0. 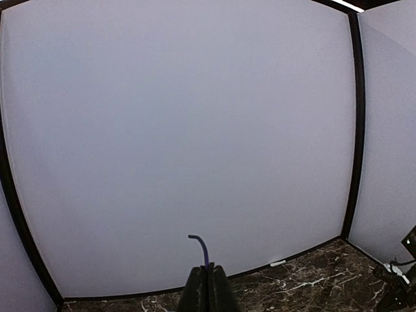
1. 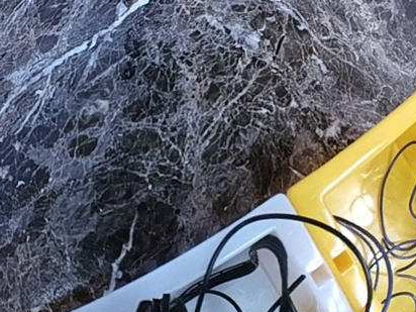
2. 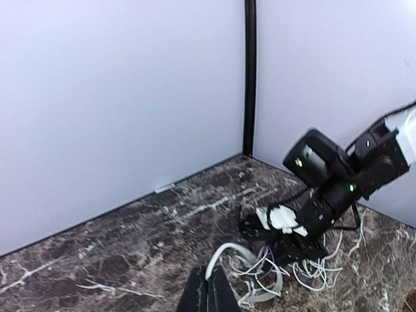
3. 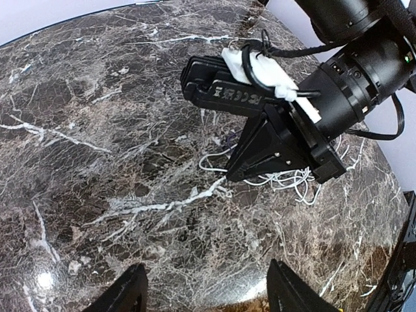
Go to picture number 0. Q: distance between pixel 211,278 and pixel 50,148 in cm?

58.0

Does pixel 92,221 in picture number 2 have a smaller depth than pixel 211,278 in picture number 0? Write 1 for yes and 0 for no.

0

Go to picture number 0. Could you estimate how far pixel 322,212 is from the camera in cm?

77.7

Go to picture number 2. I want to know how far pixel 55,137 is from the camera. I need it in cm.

41.1

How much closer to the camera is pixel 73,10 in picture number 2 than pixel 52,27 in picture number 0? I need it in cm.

8.3

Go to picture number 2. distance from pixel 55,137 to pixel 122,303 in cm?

36.0

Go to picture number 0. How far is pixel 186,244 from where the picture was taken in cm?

64.7

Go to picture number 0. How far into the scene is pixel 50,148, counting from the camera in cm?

49.2

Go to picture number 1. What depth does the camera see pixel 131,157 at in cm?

20.5

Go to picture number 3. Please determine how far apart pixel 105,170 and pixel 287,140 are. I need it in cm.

18.6

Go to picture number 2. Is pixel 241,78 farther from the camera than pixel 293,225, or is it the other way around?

pixel 241,78

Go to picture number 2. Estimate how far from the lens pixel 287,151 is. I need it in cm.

74.2

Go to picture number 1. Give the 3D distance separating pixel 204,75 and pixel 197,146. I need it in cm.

4.8

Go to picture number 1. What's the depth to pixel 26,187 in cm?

19.6

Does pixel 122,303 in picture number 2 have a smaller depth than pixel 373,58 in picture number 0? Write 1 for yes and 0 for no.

1

